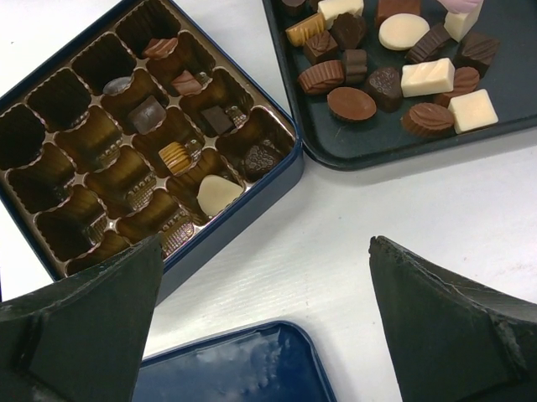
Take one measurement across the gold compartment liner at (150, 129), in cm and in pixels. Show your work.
Actual size: about 18.0 cm
Opposite edges: (31, 232), (230, 62)
Size in the image = sqrt((230 - 31)^2 + (232 - 62)^2) = 262 px
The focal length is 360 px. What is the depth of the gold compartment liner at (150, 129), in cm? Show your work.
Depth = focal length * actual size / size in the image = 360 * 18.0 / 262 = 24.7 cm
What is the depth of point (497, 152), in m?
0.272
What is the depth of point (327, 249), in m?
0.270
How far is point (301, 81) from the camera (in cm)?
28.6
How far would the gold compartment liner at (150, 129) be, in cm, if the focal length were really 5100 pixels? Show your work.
Depth = focal length * actual size / size in the image = 5100 * 18.0 / 262 = 350.4 cm
